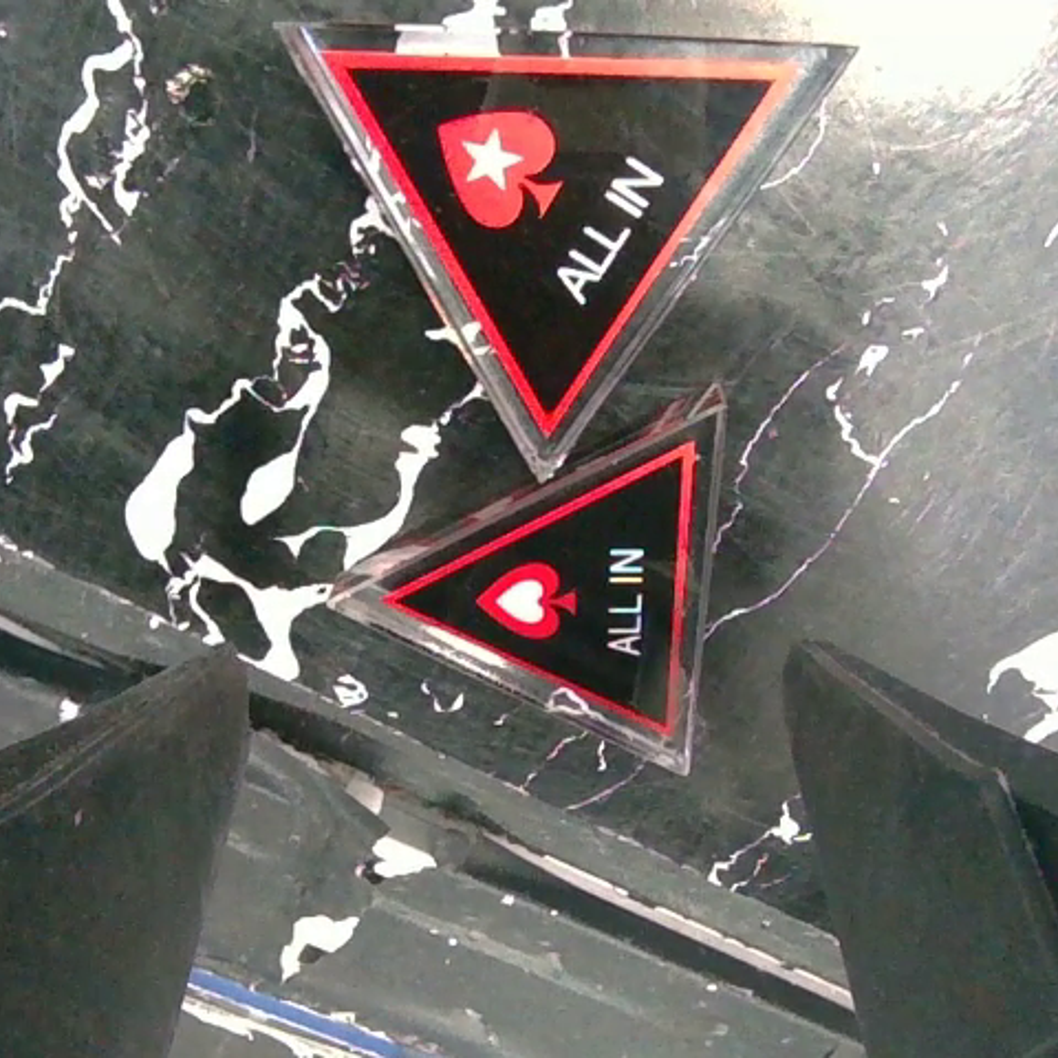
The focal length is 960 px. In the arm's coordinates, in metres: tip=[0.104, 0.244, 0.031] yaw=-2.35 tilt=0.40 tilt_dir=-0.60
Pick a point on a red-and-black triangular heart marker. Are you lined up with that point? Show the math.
Red-and-black triangular heart marker: pixel (545, 594)
Spot straight below the gripper: (523, 619)
Error right in the image ≈ 0.004 m
Error up in the image ≈ 0.005 m
Image right, in the arm's axes = (cos(yaw), sin(yaw)) = (cos(-2.35), sin(-2.35)) = (-0.703, -0.711)
Image up, in the arm's axes = (-sin(yaw), cos(yaw)) = (0.711, -0.703)
Move = error right * image right + error up * image up = 0.004 * (-0.703, -0.711) + 0.005 * (0.711, -0.703) = (0.001, -0.006) m
Target = tip + move = (0.104, 0.244) + (0.001, -0.006) = (0.105, 0.238) m
Distance to move = sqrt(0.001^2 + (-0.006)^2) = 0.006 m
Lined up (within 0.02 m)? 0.006 < 0.02, so yes
